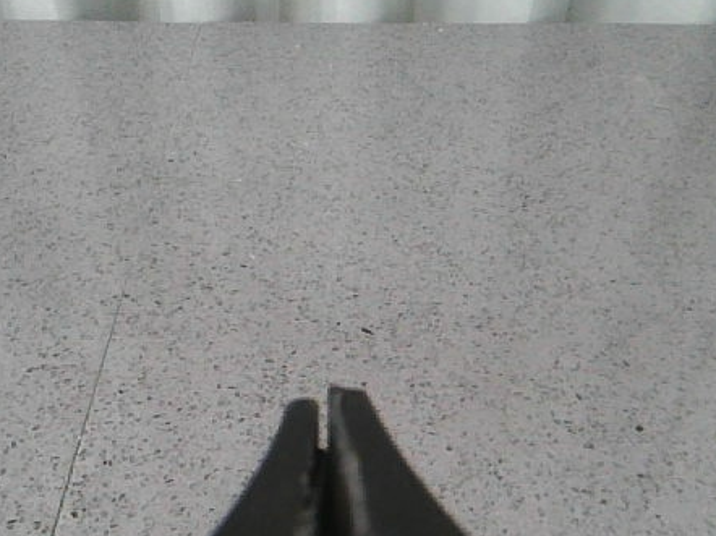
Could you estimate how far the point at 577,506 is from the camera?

Maybe 12.8 inches.

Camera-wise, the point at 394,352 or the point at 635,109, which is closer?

That would be the point at 394,352.

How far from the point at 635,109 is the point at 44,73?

Roughly 16.8 inches in a straight line.

